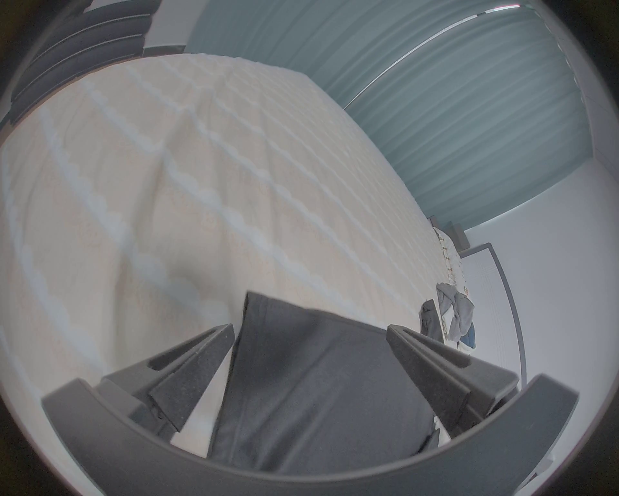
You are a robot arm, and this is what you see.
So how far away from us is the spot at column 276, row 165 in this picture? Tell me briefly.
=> Roughly 22.0 cm.
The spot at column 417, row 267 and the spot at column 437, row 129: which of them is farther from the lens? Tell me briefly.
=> The spot at column 437, row 129, by depth.
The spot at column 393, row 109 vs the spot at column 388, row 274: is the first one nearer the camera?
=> nope
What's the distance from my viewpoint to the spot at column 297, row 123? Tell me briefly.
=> The depth is 32.0 cm.
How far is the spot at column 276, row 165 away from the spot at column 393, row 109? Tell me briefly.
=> My estimate is 129.3 cm.
